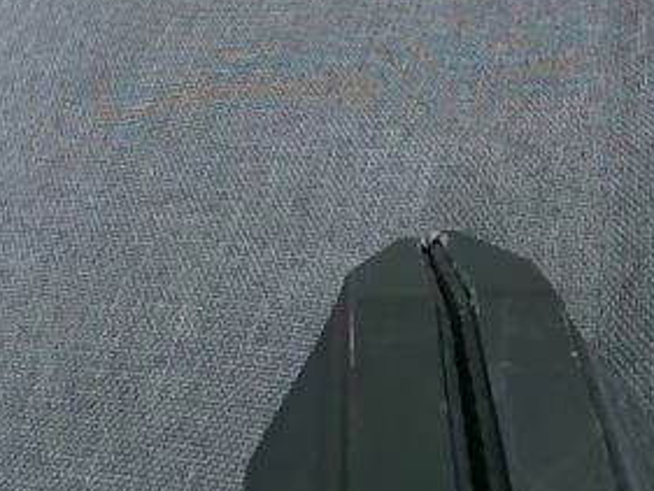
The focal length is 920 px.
8 inches: is the spot at pixel (392,38) farther than that from the camera? Answer yes or no.
=> no
depth from camera for the spot at pixel (382,278)
Round it. Say it as you would aloud.
=> three inches
i need the depth for the spot at pixel (157,40)
Round it. Say it as you would aloud.
=> six inches
i need the depth for the spot at pixel (380,294)
Round it. Say it as you would aloud.
=> three inches
what is distance of the spot at pixel (401,75) to the camera
Round it. Say it as you would aloud.
=> five inches
From where this photo was taken, how far away is the spot at pixel (361,129)? Round it. Say it as you would aloud.
=> five inches
I'm wondering how far the spot at pixel (382,278) is from the spot at pixel (392,38). Round it. Say it as you would aloud.
=> two inches
How much distance separates the camera from the spot at pixel (466,171)? Round it. Say it as you would aloud.
=> four inches
